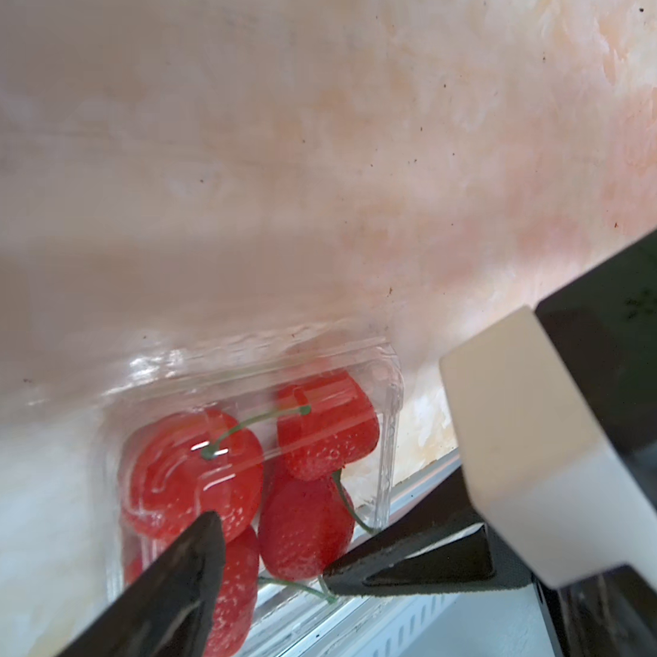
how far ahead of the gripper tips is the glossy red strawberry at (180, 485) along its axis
Around 1.3 centimeters
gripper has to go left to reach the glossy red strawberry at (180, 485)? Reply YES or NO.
YES
